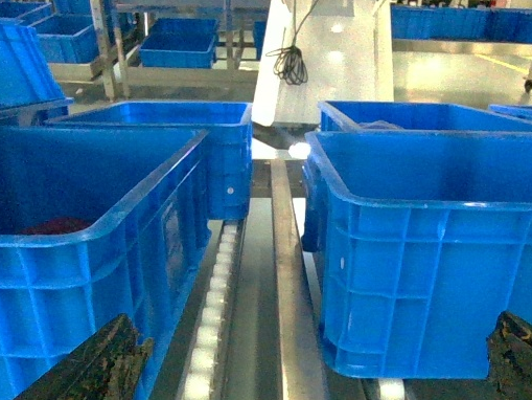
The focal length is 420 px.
How far left/right must the TCP travel to sit in line with the blue box at pixel (453, 228)?
right by 11.5 centimetres
I need to line up with the blue crate at pixel (21, 298). How far sideways?
left by 15.5 centimetres
